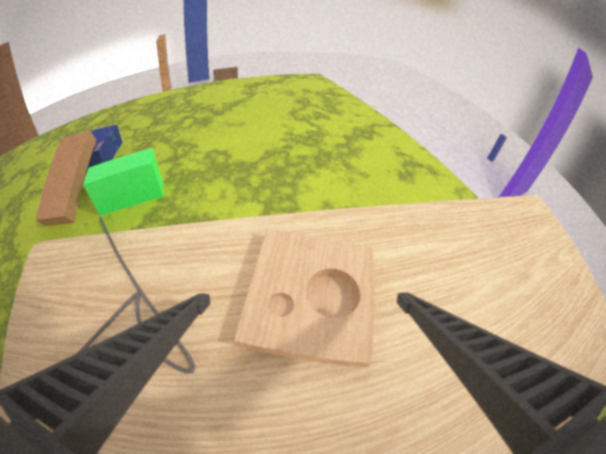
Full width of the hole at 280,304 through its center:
16 millimeters
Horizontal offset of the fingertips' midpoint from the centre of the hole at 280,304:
13 millimeters
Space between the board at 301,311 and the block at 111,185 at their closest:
112 millimeters
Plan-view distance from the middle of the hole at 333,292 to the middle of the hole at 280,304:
35 millimeters
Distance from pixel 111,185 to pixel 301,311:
191 millimeters
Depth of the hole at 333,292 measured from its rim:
10 millimeters
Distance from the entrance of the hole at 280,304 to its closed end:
4 millimeters
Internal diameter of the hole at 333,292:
36 millimeters
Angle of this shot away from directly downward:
41 degrees
